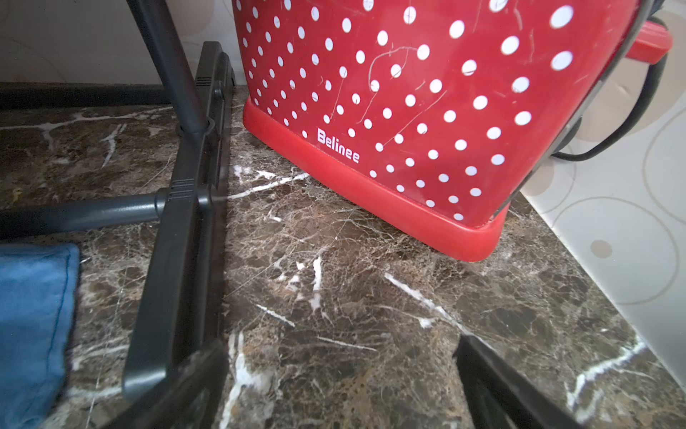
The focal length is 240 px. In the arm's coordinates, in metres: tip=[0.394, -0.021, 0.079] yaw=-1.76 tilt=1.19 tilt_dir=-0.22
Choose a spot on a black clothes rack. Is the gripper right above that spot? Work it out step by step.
Black clothes rack: pixel (165, 338)
Going straight down, the gripper lands at: (334, 381)
Error right in the picture ≈ -0.085 m
Error up in the picture ≈ 0.009 m
Picture right, in the arm's axes = (cos(yaw), sin(yaw)) = (cos(-1.76), sin(-1.76)) = (-0.188, -0.982)
Picture up, in the arm's axes = (-sin(yaw), cos(yaw)) = (0.982, -0.188)
Move = error right * picture right + error up * picture up = -0.085 * (-0.188, -0.982) + 0.009 * (0.982, -0.188) = (0.025, 0.082) m
New position = tip + move = (0.394, -0.021) + (0.025, 0.082) = (0.419, 0.061) m
Distance to move = sqrt(0.025^2 + 0.082^2) = 0.086 m
Lined up (within 0.02 m)? 0.086 >= 0.02, so no
